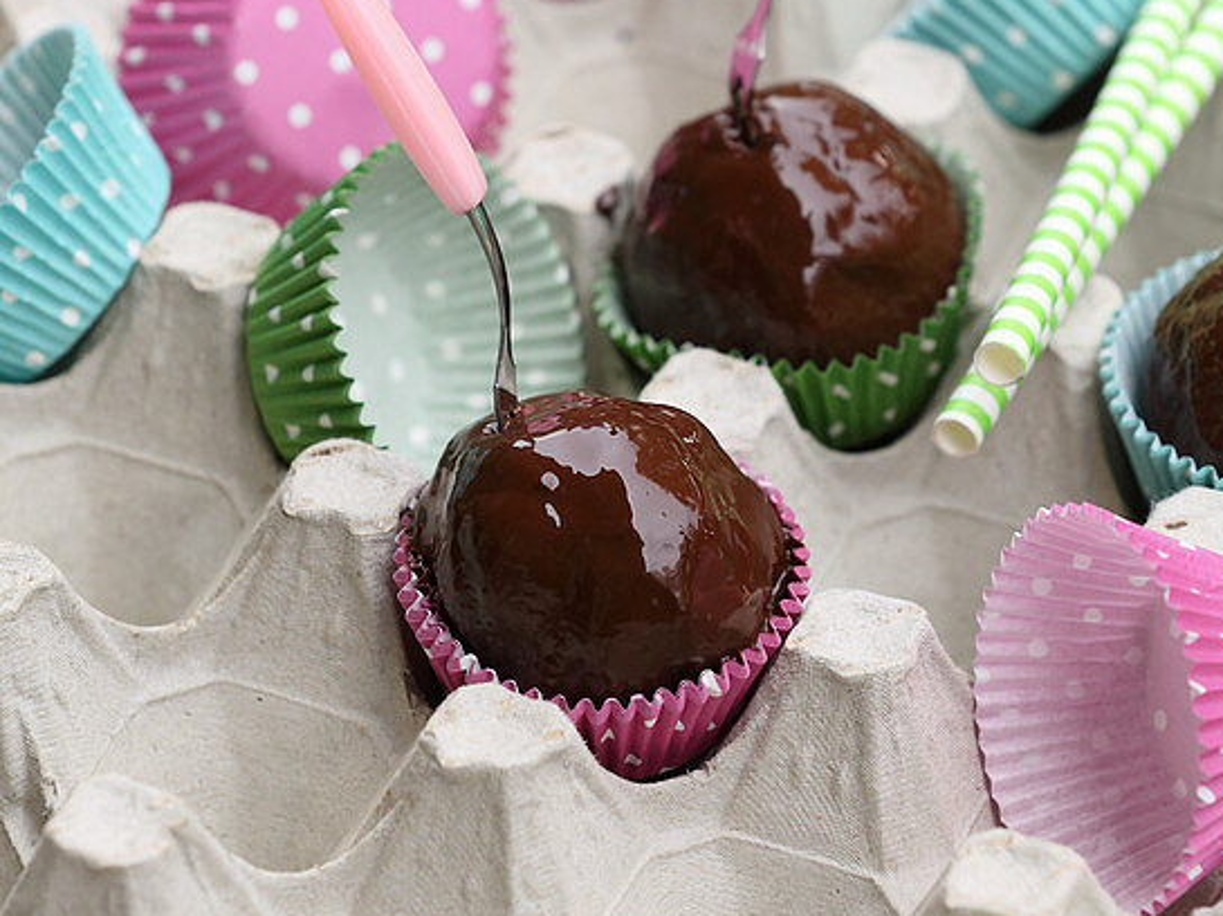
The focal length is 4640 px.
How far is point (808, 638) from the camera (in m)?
0.551
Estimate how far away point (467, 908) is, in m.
0.535
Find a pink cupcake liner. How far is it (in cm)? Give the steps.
Pixel: (645, 715)
Edges: (414, 640), (759, 679)
Span in pixels = √((759 − 414)² + (679 − 640)²) = 347 px
Real span ≈ 4.2 cm
Distance = focal length × real span ÷ span in pixels = 4640 × 4.2 ÷ 347 = 56.2 cm
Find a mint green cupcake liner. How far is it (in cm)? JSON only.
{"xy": [1168, 456], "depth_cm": 58.3}
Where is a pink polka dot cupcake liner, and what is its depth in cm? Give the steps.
Pixel: (1134, 703)
Edges: (1051, 506), (1208, 872)
Span in pixels = √((1208 − 1051)² + (872 − 506)²) = 398 px
Real span ≈ 4.7 cm
Distance = focal length × real span ÷ span in pixels = 4640 × 4.7 ÷ 398 = 54.8 cm
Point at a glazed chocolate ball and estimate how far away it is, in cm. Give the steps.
Pixel: (598, 548)
Edges: (416, 519), (782, 573)
Span in pixels = √((782 − 416)² + (573 − 519)²) = 370 px
Real span ≈ 4.4 cm
Distance = focal length × real span ÷ span in pixels = 4640 × 4.4 ÷ 370 = 55.2 cm
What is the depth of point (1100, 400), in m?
0.597
